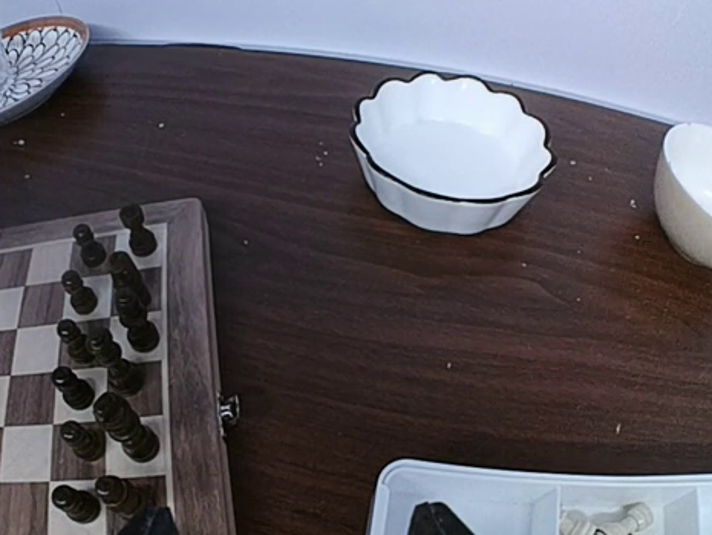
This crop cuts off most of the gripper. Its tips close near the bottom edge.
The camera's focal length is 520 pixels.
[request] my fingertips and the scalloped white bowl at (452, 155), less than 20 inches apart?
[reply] yes
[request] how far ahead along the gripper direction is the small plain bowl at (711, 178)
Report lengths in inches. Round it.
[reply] 10 inches
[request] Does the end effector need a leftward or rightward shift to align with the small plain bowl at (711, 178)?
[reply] right
